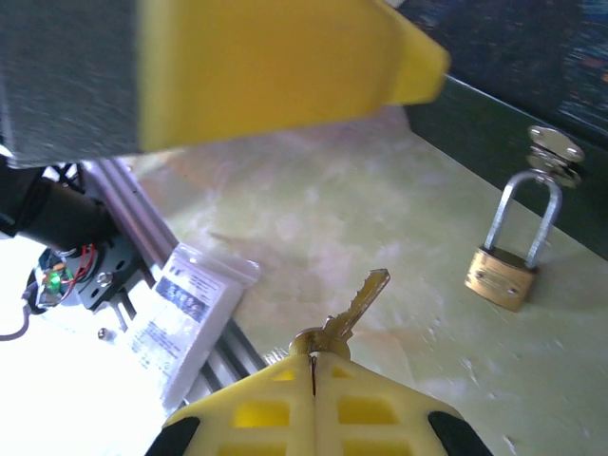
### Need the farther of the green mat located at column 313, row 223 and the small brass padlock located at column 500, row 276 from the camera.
green mat

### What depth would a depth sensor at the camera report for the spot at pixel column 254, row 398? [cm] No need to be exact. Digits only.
7

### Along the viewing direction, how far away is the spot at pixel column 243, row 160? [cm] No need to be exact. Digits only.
34

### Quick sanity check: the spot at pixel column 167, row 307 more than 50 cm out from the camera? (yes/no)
no

